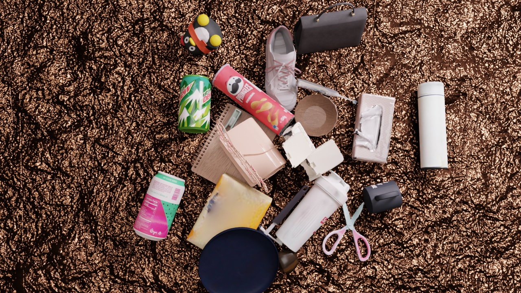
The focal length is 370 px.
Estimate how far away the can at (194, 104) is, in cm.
100.2
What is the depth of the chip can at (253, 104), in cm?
99.9
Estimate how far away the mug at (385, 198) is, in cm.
95.5
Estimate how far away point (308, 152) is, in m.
0.86
